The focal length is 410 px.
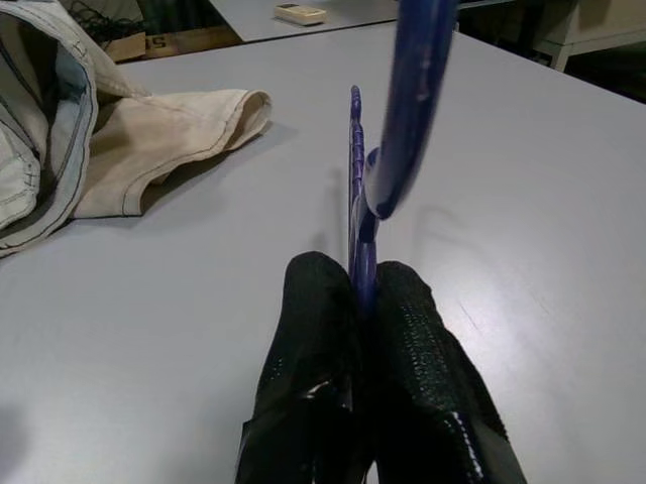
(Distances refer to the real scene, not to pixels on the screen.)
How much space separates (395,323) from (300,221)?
0.717 ft

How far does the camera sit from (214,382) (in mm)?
191

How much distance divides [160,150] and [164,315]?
0.18 m

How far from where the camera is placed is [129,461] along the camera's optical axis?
16.6 cm

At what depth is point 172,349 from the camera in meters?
0.21

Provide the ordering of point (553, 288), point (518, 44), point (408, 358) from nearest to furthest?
point (408, 358)
point (553, 288)
point (518, 44)

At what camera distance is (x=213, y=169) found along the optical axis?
34.5cm

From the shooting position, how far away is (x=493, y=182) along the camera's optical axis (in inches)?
12.20

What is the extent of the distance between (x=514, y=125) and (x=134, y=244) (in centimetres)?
34.5

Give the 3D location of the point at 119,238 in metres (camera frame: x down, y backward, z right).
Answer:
(-0.002, -0.279, -0.137)

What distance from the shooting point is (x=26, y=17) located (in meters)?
0.26

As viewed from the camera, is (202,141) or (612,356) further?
(202,141)

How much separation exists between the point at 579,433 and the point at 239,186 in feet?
0.86

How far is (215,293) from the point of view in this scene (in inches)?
9.25

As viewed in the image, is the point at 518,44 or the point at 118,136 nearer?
the point at 118,136

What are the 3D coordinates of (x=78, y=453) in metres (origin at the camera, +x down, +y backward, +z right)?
(0.088, -0.170, -0.100)

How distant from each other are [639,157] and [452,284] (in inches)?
9.02

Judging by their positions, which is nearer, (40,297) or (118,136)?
(40,297)

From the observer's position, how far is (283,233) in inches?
10.85

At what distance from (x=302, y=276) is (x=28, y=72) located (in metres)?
0.33

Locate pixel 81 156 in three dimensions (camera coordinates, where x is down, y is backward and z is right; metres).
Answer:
(-0.063, -0.301, -0.177)

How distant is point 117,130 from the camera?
1.225 ft

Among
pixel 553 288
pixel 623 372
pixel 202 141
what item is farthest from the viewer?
pixel 202 141
